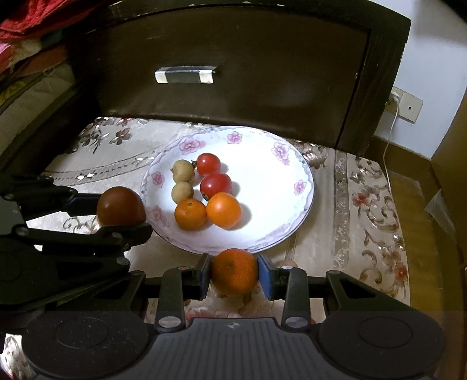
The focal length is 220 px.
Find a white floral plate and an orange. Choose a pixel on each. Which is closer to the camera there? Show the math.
White floral plate: at (273, 184), depth ≈ 24.3 cm
Orange: at (234, 268), depth ≈ 12.4 cm
Compare the depths: 12.4 < 24.3
Closer: orange
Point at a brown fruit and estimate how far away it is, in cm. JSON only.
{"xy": [120, 206], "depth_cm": 14.6}
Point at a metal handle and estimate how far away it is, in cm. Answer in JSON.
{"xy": [177, 74], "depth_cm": 24.9}
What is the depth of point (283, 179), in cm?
23.9
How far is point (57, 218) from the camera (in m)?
0.228
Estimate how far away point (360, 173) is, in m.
0.262
